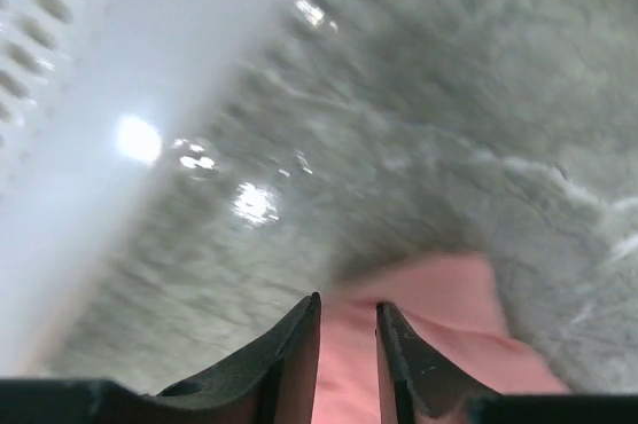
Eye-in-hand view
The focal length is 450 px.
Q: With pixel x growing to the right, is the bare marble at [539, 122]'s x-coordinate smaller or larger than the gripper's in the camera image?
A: larger
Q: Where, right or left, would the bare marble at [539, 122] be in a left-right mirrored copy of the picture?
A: left
